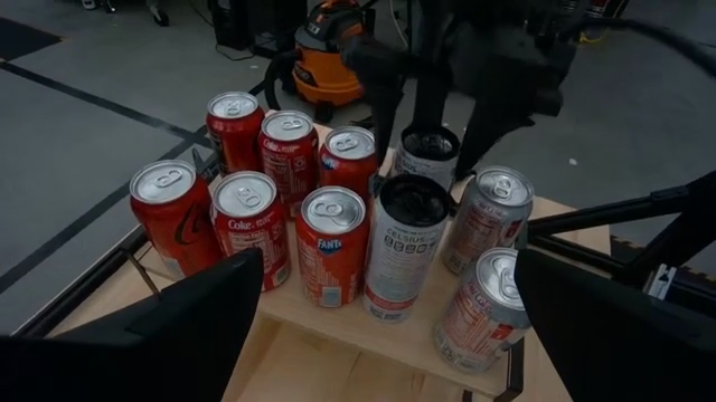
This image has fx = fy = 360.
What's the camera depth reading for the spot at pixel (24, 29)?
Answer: approximately 2.73 m
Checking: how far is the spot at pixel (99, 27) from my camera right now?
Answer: approximately 2.87 m
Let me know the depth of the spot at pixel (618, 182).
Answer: approximately 2.03 m
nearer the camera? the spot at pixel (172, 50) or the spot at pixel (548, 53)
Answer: the spot at pixel (548, 53)
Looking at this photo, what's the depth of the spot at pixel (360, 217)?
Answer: approximately 0.31 m
